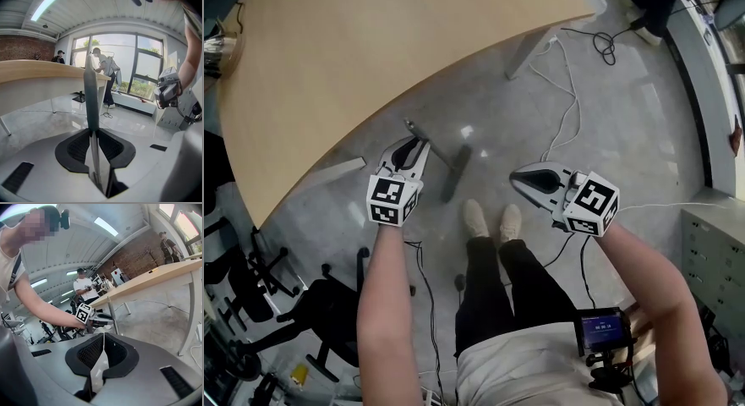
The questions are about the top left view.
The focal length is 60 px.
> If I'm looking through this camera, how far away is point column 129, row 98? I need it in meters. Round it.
1.58 m.
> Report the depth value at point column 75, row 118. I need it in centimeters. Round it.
90 cm.
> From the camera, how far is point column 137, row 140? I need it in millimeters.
733 mm.
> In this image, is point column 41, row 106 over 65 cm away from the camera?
Yep.
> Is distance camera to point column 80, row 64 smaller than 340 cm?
Yep.
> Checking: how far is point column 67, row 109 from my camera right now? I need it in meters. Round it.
1.10 m.
